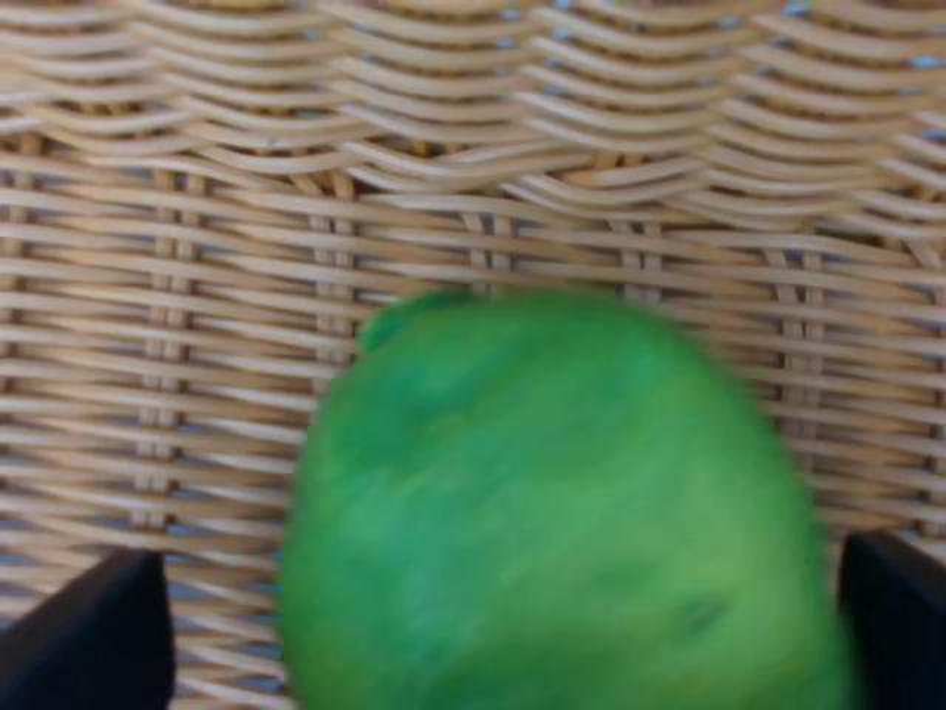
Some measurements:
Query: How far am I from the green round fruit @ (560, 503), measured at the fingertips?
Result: 3.1 centimeters
